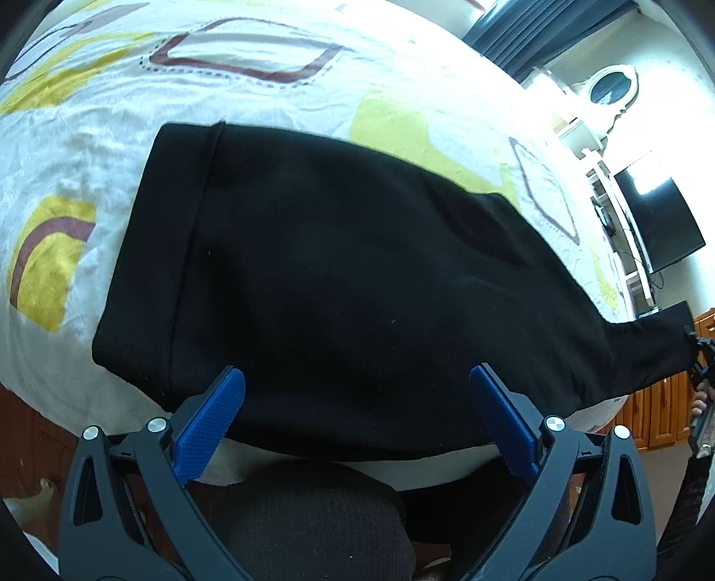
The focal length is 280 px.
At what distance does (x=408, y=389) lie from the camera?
14.1 cm

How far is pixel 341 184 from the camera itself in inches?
6.09

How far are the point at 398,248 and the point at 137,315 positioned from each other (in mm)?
144

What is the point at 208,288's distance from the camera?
0.384 feet

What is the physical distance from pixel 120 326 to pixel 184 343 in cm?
3.3

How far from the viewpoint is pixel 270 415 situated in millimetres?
110

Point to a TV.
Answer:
(657, 224)

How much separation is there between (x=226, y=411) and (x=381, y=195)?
0.147 m

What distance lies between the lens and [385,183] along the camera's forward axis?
0.564 feet

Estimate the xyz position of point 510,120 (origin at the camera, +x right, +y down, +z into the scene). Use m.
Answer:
(0.389, -0.425, 0.521)

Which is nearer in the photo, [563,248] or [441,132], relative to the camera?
[441,132]

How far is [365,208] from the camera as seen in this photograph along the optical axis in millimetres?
158

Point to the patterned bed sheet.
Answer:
[250,49]

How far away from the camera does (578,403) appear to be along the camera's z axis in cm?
22.4

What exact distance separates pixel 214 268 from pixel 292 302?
0.042 meters

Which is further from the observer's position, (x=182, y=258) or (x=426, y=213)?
(x=426, y=213)

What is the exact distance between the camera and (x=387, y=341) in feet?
0.469

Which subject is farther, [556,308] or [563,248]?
[563,248]

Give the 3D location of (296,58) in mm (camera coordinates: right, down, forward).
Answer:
(-71, -272, 236)
